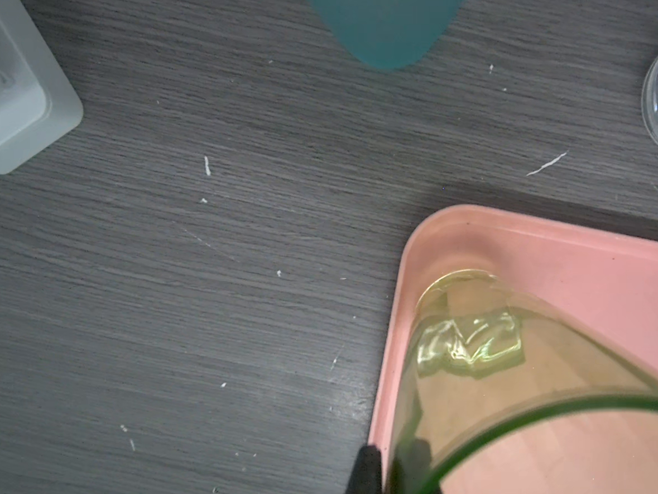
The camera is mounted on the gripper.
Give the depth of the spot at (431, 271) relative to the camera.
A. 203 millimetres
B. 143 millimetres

A.

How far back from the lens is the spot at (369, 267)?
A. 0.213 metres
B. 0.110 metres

A.

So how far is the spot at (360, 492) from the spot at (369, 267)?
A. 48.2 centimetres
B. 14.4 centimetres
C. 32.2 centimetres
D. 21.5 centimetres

B.

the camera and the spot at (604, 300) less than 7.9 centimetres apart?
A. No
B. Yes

A.

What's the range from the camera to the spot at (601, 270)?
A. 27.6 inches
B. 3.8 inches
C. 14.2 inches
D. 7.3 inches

D.

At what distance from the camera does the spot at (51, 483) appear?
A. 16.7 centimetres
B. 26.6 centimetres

B.

